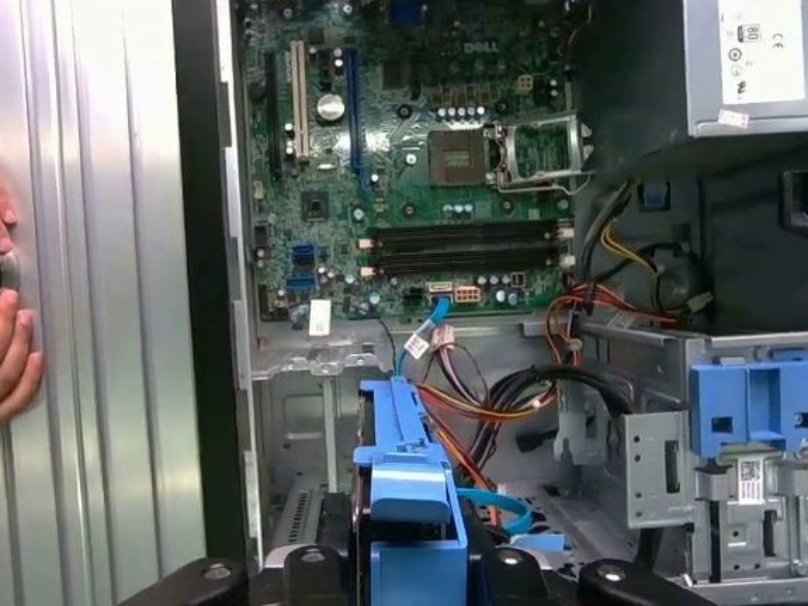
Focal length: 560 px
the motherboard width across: 24.8 centimeters.
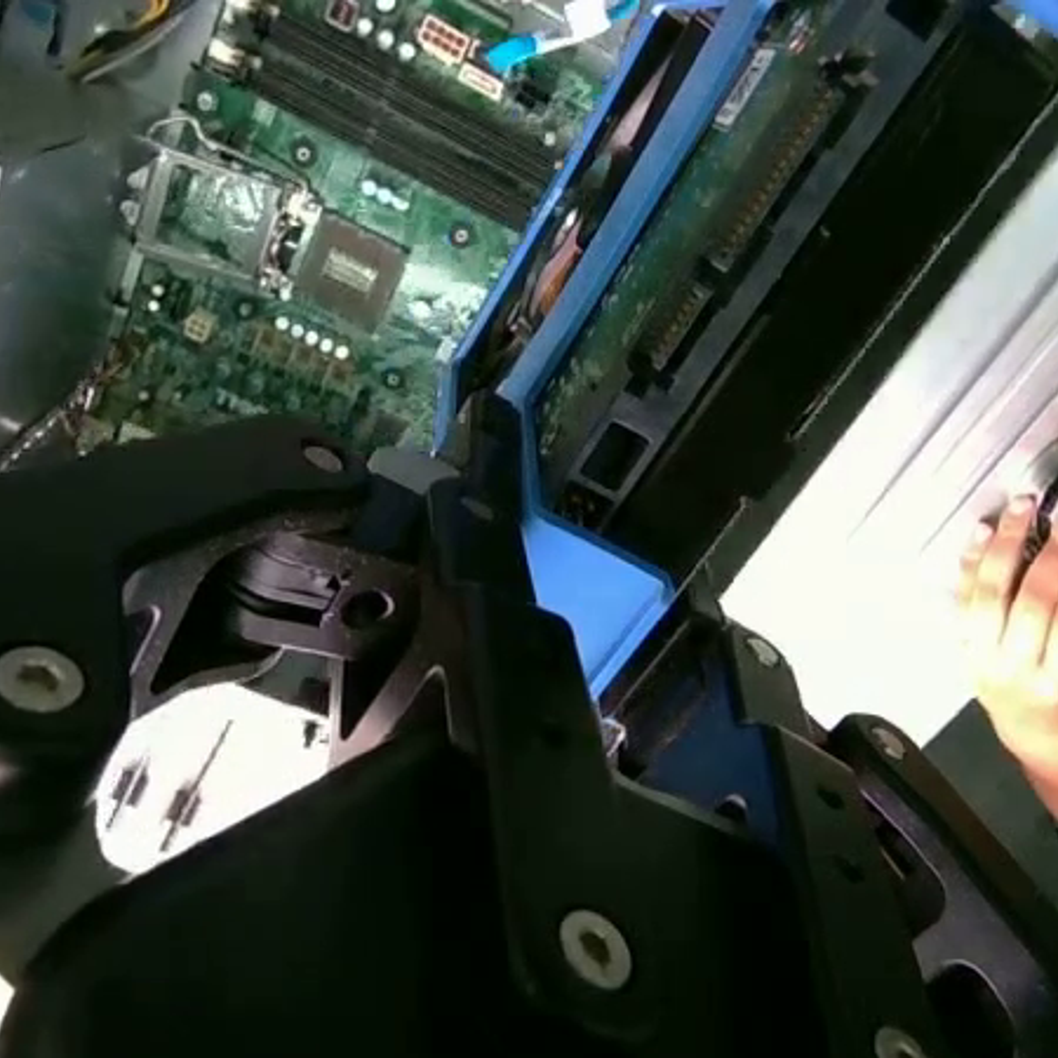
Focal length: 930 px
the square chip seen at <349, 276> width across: 4.2 centimeters.
